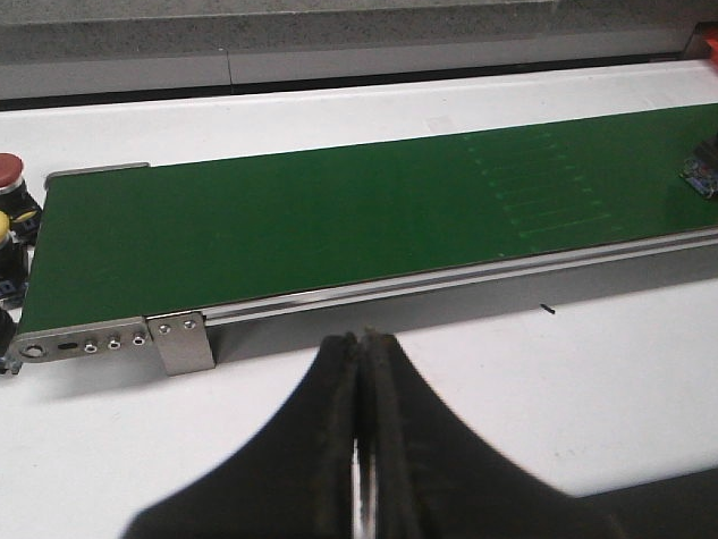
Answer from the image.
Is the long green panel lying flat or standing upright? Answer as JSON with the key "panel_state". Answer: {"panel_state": "lying flat"}
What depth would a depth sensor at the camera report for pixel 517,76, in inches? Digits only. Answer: 27.0
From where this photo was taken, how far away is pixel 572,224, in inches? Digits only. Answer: 16.7
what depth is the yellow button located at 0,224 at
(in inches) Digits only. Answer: 15.6
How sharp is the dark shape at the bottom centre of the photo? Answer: Blurry and out of focus
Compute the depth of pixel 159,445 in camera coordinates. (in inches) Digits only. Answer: 14.7
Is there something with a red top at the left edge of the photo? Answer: Yes, a dark object with a red top is at the left edge.
